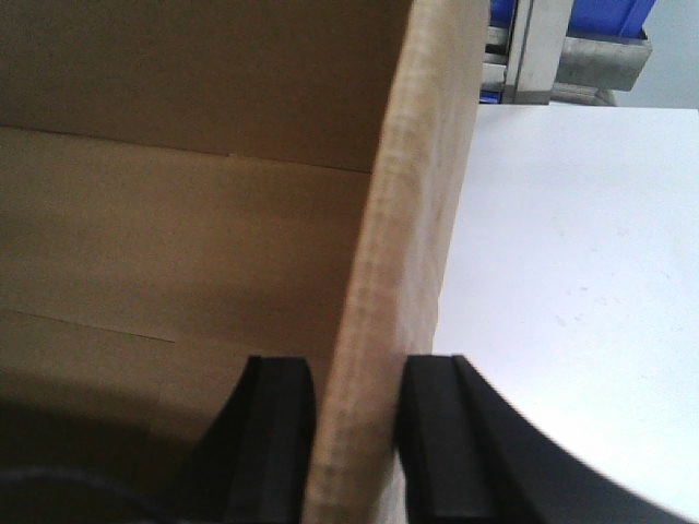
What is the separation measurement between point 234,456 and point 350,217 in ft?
0.932

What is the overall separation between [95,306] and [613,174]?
58.0 cm

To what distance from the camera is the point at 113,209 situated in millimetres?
370

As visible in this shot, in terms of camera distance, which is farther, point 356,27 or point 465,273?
point 465,273

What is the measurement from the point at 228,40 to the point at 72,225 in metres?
0.190

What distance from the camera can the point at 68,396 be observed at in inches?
12.92

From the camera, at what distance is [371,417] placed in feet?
0.284

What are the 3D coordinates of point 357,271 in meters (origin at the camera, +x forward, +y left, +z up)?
(0.089, -0.001, -0.004)

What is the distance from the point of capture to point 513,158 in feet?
2.221

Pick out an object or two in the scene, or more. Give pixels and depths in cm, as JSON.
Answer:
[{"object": "box", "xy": [251, 240], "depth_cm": 35.5}]

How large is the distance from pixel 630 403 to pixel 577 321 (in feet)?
0.282

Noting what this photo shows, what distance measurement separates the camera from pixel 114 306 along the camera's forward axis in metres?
0.346

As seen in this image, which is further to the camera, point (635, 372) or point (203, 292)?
point (635, 372)

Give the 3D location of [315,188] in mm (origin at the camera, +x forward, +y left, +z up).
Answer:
(366, 23, 38)

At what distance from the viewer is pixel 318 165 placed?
0.370 meters

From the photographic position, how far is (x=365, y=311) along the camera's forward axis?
0.087m

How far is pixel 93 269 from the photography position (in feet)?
1.168

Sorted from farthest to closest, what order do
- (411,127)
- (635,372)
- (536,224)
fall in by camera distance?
1. (536,224)
2. (635,372)
3. (411,127)
